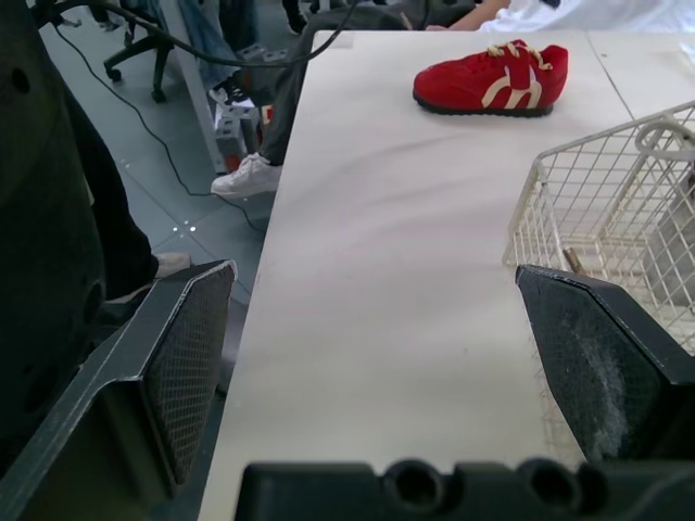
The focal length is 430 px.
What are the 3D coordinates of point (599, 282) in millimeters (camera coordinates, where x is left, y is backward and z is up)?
(-48, -80, -4)

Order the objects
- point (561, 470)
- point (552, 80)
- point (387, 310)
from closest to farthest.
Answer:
1. point (561, 470)
2. point (387, 310)
3. point (552, 80)

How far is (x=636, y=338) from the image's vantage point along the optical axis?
0.065 metres

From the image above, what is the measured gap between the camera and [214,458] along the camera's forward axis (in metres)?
0.248

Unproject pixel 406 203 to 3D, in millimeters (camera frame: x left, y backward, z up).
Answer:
(-55, -385, 54)

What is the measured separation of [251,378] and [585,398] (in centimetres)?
23.6

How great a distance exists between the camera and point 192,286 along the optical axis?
7.7 centimetres

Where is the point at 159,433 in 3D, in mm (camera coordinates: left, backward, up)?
(28, -64, -26)

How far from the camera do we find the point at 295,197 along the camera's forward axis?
0.398m

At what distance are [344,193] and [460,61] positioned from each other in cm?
20.5

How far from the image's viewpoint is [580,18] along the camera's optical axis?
0.757 metres

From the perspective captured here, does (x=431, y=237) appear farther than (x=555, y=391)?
Yes

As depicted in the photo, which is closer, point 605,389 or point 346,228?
point 605,389

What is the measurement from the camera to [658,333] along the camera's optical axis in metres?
0.066

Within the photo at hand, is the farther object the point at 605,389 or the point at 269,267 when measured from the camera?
the point at 269,267

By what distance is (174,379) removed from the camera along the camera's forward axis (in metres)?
0.068

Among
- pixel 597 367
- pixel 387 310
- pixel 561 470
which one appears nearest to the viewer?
pixel 561 470

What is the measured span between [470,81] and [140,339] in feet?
1.527

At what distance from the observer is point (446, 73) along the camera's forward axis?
45.1 centimetres

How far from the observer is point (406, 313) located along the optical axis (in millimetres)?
308

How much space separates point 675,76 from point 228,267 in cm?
62.3

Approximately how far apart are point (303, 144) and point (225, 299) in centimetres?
38.3
